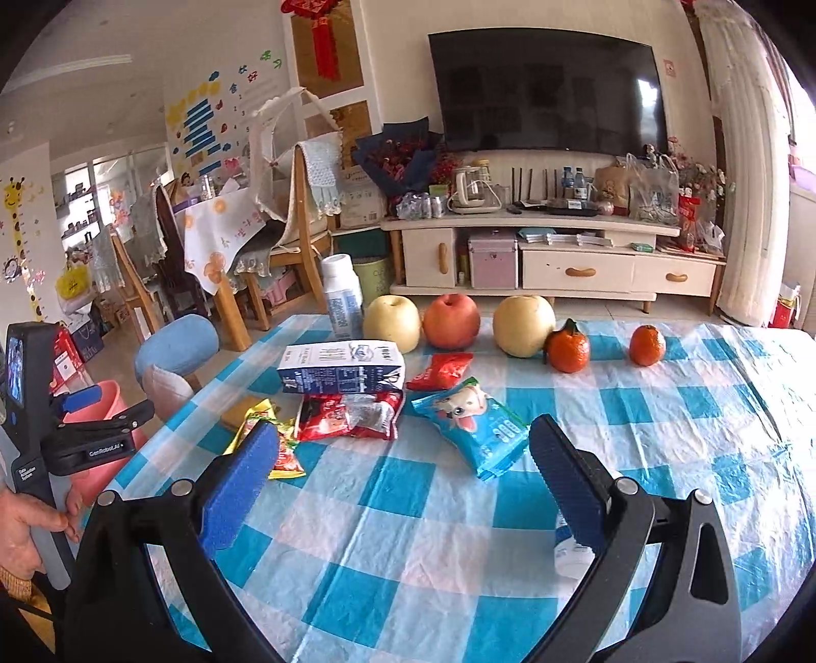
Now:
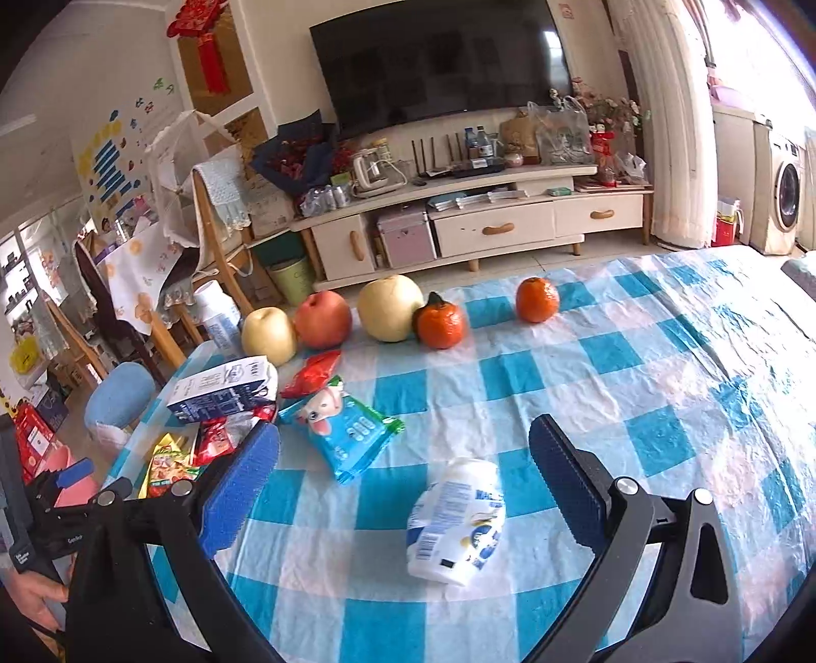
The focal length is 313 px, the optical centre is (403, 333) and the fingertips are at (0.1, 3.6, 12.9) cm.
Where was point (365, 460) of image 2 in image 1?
[507, 461]
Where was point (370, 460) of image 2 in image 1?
[512, 462]
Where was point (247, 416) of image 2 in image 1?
[368, 399]
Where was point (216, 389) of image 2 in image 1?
[342, 364]
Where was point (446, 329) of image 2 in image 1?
[577, 355]
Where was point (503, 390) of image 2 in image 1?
[620, 418]
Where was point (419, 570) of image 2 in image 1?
[560, 568]
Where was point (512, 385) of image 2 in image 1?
[628, 415]
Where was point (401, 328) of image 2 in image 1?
[534, 345]
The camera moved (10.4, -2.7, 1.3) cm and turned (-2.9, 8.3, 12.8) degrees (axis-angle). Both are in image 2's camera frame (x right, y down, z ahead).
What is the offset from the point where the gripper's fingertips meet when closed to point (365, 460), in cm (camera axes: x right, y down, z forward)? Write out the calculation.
Same point in image 1: (507, 461)
Lens distortion: too large to triangulate
Estimated depth ~ 24.2 cm
Right of the camera ~ -3.1 cm
Down from the camera ~ 10.5 cm
Offset = (right, down, depth) - fingertips = (-3.1, 10.5, 24.2) - (0.1, 3.6, 12.9) = (-3.2, 6.9, 11.3) cm
Between the fingers? no
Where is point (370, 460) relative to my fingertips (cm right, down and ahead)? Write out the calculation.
Same point in image 1: (512, 462)
Lens distortion: too large to triangulate
Estimated depth ~ 24.1 cm
Right of the camera ~ -2.7 cm
Down from the camera ~ 10.5 cm
Offset = (right, down, depth) - fingertips = (-2.7, 10.5, 24.1) - (0.1, 3.6, 12.9) = (-2.8, 6.9, 11.2) cm
Between the fingers? no
